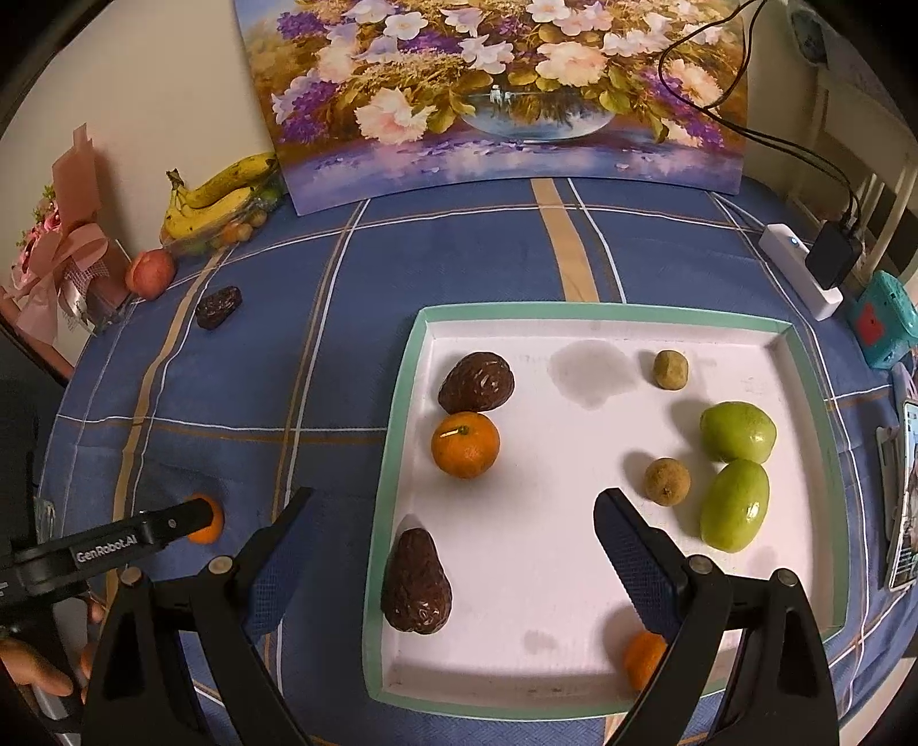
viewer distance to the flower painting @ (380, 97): 27 centimetres
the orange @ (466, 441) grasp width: 3 centimetres
